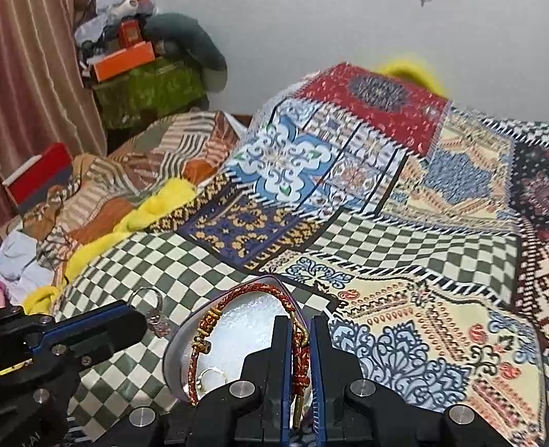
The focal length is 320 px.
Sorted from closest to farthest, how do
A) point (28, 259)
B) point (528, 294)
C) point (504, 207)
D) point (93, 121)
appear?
point (528, 294), point (504, 207), point (28, 259), point (93, 121)

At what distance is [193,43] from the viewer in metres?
1.303

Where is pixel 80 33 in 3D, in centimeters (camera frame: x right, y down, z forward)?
(-107.4, -105.9, 128.1)

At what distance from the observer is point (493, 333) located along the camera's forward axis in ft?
0.587

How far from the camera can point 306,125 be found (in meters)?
0.454

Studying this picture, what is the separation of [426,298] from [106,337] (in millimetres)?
215

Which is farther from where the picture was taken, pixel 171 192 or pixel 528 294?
pixel 171 192

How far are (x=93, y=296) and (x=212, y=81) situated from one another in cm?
160.2

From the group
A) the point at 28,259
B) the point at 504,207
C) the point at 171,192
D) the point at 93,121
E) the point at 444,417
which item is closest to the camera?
the point at 444,417

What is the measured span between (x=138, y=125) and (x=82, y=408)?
4.731ft

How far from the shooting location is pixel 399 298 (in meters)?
0.218

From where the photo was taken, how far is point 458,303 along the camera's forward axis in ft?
0.704

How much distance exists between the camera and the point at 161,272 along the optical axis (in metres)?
0.254

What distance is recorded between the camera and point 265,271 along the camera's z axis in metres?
0.261

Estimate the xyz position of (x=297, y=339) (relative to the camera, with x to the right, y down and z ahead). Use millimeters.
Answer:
(8, 44, 116)

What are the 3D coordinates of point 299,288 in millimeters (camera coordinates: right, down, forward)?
(19, 49, 236)

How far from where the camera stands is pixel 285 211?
36.3cm

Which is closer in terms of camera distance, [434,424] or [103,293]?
[434,424]

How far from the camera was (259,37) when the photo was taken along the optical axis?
4.273 ft

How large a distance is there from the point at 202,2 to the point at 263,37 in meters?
0.400

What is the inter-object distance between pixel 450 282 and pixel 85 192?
2.732 ft

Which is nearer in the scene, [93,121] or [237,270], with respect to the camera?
[237,270]

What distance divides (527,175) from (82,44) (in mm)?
1861
